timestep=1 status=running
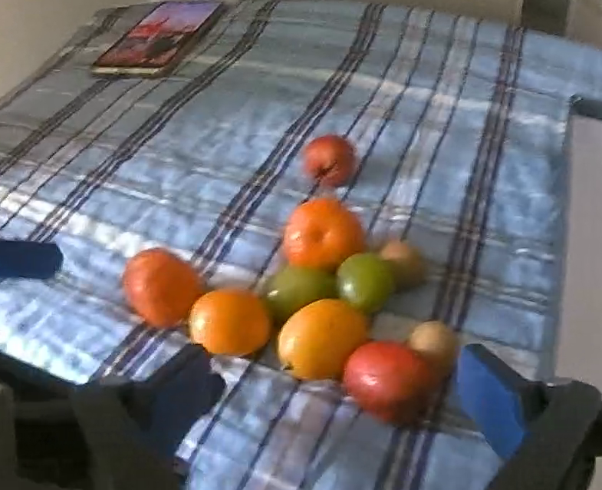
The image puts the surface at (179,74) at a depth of 46.1 centimeters.
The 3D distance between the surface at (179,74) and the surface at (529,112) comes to 28.6 centimeters.
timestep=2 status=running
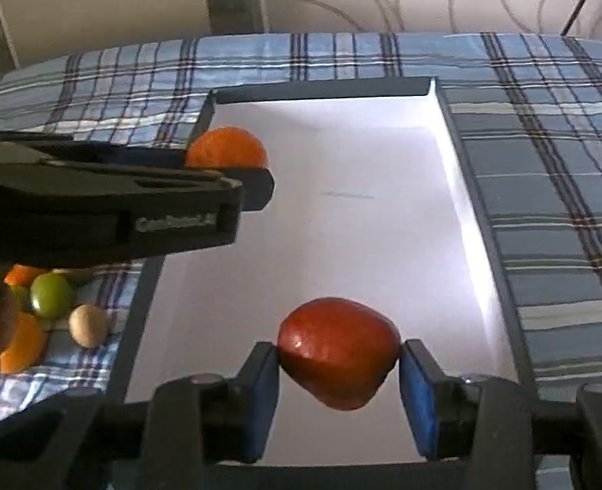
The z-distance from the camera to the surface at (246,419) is 9.6 centimeters.
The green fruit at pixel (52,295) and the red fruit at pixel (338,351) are 23.4 centimeters apart.
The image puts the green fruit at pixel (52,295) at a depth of 31.1 centimeters.
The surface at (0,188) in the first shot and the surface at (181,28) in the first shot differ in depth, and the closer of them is the surface at (0,188) in the first shot.
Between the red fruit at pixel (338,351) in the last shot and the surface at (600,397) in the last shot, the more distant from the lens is the red fruit at pixel (338,351) in the last shot.
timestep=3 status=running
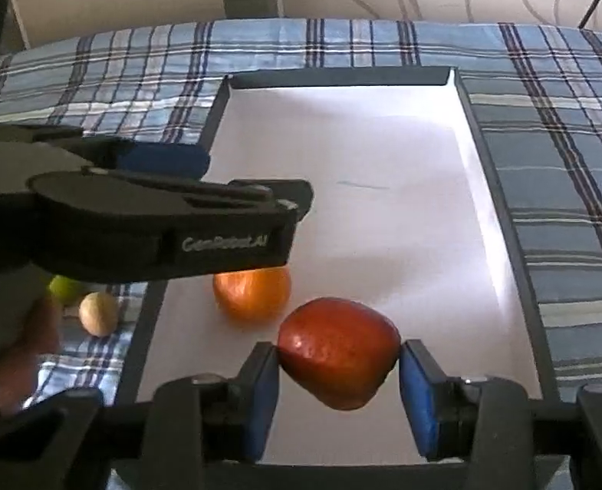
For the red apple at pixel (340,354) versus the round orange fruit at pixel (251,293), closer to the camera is the red apple.
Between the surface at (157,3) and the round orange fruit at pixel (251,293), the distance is 47.8 centimeters.
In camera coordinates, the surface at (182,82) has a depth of 49.0 centimeters.
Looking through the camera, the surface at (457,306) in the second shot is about 29.3 centimeters away.
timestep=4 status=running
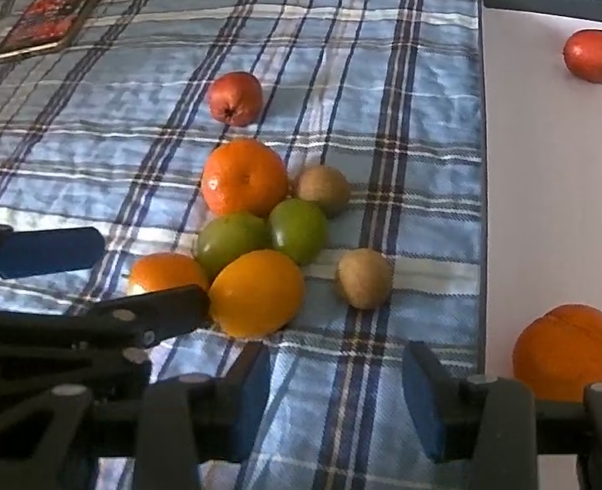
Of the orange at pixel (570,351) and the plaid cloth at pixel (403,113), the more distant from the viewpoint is the plaid cloth.
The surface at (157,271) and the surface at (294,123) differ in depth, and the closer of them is the surface at (157,271).
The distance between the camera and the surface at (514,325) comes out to 21.1 centimeters.
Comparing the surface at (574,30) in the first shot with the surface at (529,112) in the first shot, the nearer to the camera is the surface at (529,112) in the first shot.
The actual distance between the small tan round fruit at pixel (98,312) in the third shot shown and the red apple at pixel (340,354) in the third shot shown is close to 19.5 centimeters.
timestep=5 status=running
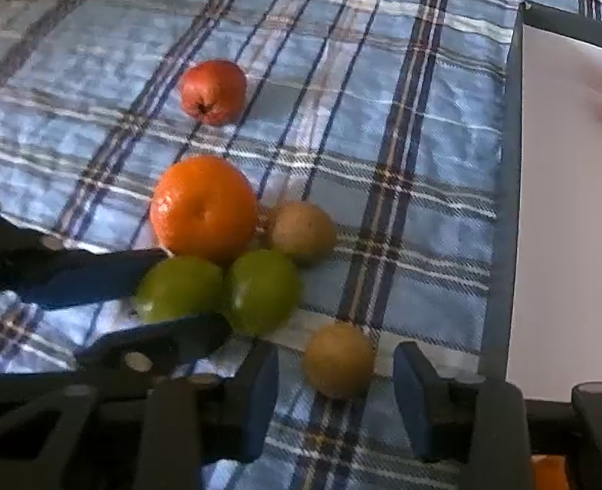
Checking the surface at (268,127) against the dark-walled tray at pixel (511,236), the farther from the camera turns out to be the surface at (268,127).
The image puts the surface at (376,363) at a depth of 19.3 centimeters.
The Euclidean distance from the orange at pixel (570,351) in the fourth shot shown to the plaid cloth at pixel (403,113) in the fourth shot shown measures 18.0 centimeters.
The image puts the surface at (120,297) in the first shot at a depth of 27.9 centimeters.
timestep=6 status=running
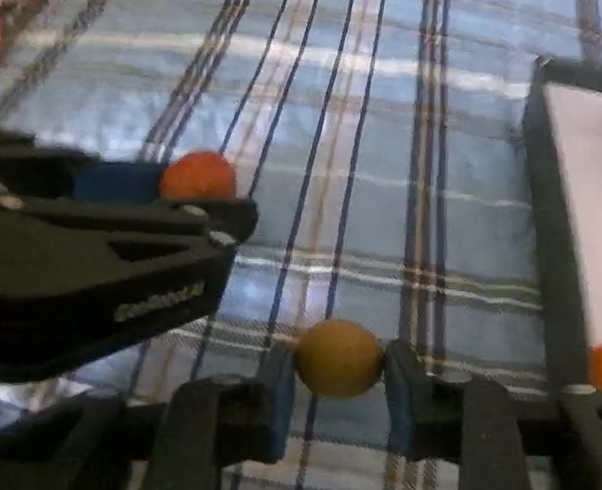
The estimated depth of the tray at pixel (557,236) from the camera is 18.6 centimeters.
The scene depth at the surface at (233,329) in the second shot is 30.0 centimeters.
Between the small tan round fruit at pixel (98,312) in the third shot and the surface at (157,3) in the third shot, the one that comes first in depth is the small tan round fruit at pixel (98,312) in the third shot.
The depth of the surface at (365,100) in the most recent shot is 28.3 centimeters.
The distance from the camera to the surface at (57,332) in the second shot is 31.2 centimeters.
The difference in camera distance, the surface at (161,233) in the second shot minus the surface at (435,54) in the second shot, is -33.9 centimeters.
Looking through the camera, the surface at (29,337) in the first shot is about 24.9 centimeters away.
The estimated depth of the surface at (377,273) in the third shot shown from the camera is 31.0 centimeters.
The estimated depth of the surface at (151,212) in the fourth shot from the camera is 28.3 centimeters.
